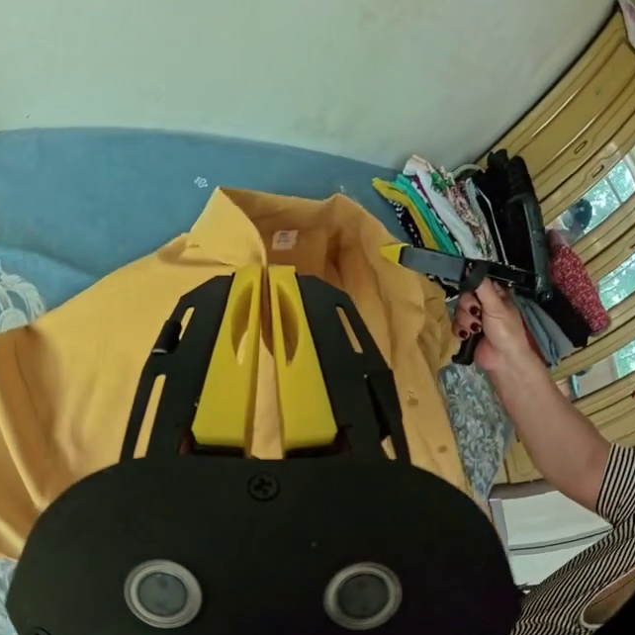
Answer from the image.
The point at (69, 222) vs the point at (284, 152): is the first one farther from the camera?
No
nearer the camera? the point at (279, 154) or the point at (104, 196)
The point at (104, 196)
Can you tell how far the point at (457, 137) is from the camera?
95.9 cm
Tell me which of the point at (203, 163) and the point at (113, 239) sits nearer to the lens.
The point at (113, 239)
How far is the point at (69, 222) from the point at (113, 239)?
7.2 cm
